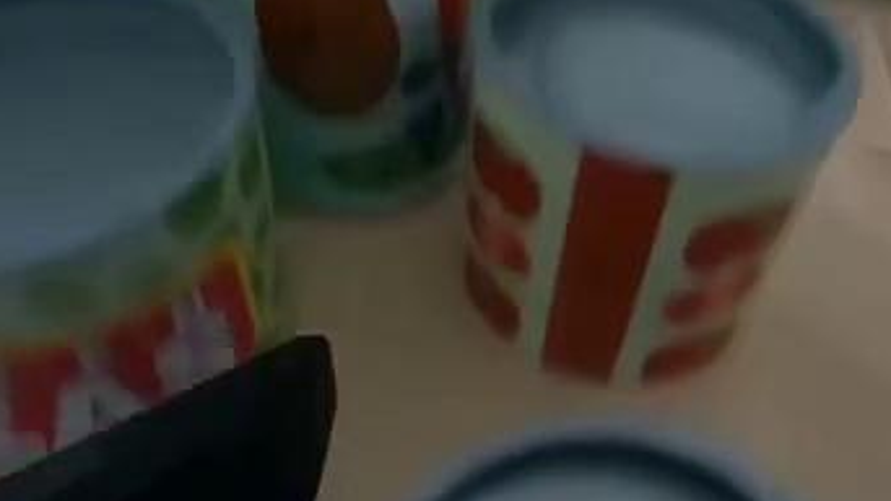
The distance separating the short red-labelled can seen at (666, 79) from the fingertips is 2.0 in.
